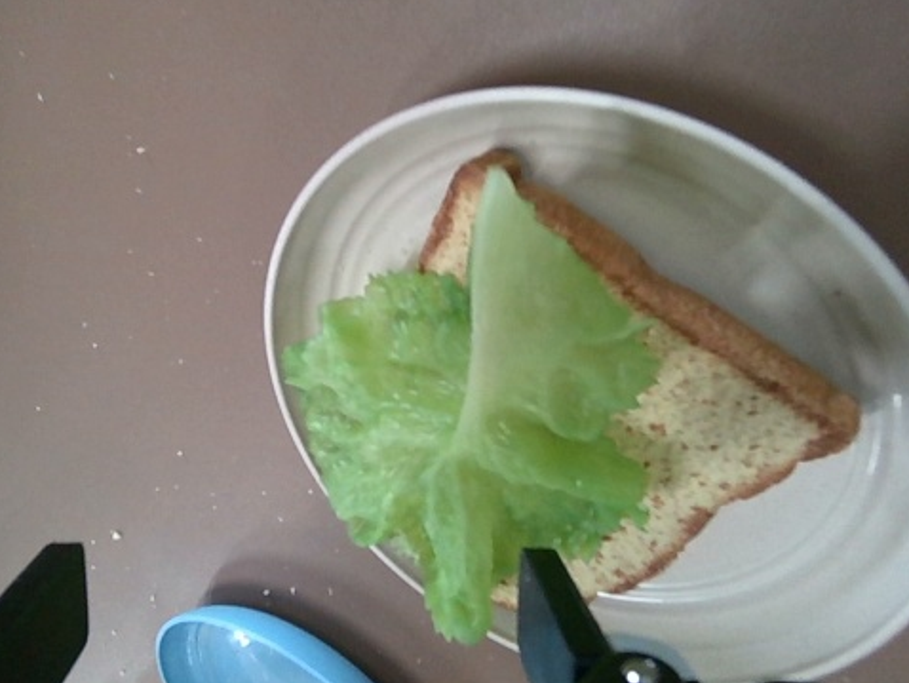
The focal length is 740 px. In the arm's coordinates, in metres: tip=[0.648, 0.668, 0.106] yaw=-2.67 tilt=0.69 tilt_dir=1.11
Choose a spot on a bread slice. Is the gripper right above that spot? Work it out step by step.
Bread slice: pixel (736, 411)
Where the gripper would land: (448, 403)
Offset right in the image ≈ 0.071 m
Offset up in the image ≈ 0.016 m
Image right, in the arm's axes = (cos(yaw), sin(yaw)) = (cos(-2.67), sin(-2.67)) = (-0.891, -0.454)
Image up, in the arm's axes = (-sin(yaw), cos(yaw)) = (0.454, -0.891)
Move = offset right × image right + offset up × image up = 0.071 × (-0.891, -0.454) + 0.016 × (0.454, -0.891) = (-0.056, -0.046) m
New position = tip + move = (0.648, 0.668) + (-0.056, -0.046) = (0.592, 0.622) m
Length of the move = √((-0.056)² + (-0.046)²) = 0.072 m
Lined up (within 0.02 m)? 0.072 ≥ 0.02, so no
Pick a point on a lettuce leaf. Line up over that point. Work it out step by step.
Lettuce leaf: pixel (482, 377)
Where the gripper would land: (448, 403)
Offset right in the image ≈ 0.017 m
Offset up in the image ≈ 0.029 m
Image right, in the arm's axes = (cos(yaw), sin(yaw)) = (cos(-2.67), sin(-2.67)) = (-0.891, -0.454)
Image up, in the arm's axes = (-sin(yaw), cos(yaw)) = (0.454, -0.891)
Move = offset right × image right + offset up × image up = 0.017 × (-0.891, -0.454) + 0.029 × (0.454, -0.891) = (-0.002, -0.034) m
New position = tip + move = (0.648, 0.668) + (-0.002, -0.034) = (0.646, 0.634) m
Length of the move = √((-0.002)² + (-0.034)²) = 0.034 m
Lined up to begin with (within 0.02 m)? 0.034 ≥ 0.02, so no
